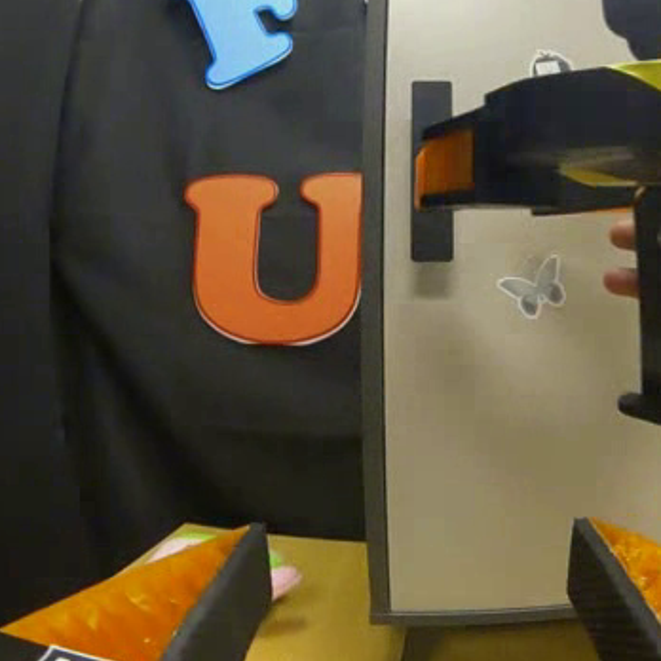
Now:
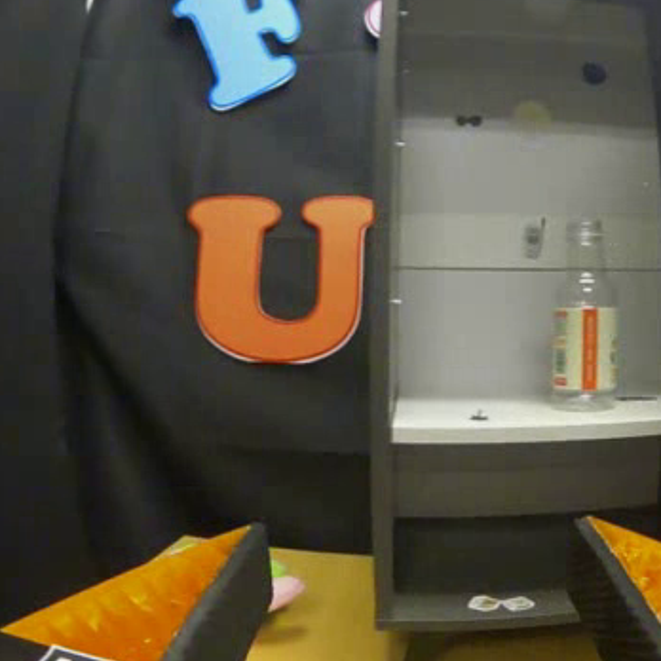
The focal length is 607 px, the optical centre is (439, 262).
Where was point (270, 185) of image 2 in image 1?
[268, 163]
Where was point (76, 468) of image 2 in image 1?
[76, 454]
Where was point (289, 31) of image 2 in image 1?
[286, 8]
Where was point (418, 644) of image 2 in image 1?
[416, 638]
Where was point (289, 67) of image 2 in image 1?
[286, 44]
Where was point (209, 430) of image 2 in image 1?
[208, 414]
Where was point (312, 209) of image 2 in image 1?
[311, 187]
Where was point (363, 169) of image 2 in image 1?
[361, 146]
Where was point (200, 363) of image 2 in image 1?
[198, 347]
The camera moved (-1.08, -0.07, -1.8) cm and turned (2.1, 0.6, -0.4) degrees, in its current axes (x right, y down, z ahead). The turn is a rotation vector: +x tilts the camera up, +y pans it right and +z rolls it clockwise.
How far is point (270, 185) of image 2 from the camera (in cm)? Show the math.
Same point in image 1: (268, 163)
Lens distortion: too large to triangulate
Depth by eye ~ 94.5 cm
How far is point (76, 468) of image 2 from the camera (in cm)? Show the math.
Same point in image 1: (76, 454)
Lens distortion: too large to triangulate
Depth by eye ~ 85.0 cm
